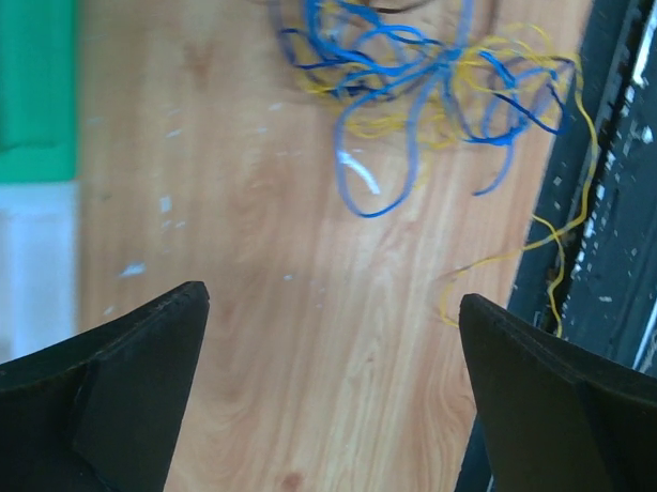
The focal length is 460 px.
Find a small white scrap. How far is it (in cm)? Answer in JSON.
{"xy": [347, 159], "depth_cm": 25.6}
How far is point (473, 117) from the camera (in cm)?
26.0
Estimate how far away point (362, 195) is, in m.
0.263
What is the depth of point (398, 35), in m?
0.244
